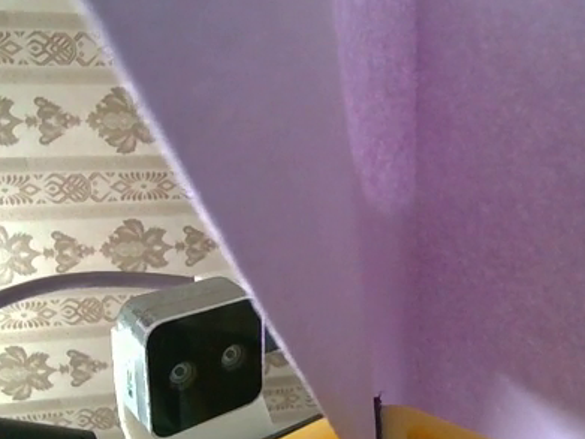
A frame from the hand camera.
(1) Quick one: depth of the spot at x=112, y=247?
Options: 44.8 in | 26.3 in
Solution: 26.3 in
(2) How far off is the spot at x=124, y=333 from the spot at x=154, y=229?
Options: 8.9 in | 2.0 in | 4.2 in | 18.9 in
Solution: 18.9 in
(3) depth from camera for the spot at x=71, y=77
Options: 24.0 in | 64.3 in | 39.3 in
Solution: 24.0 in
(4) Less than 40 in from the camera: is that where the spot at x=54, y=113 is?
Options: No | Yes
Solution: Yes
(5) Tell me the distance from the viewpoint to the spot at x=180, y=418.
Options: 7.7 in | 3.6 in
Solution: 7.7 in
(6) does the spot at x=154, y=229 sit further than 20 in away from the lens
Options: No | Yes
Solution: Yes
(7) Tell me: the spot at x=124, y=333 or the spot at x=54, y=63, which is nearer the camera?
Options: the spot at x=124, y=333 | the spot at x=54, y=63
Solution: the spot at x=124, y=333
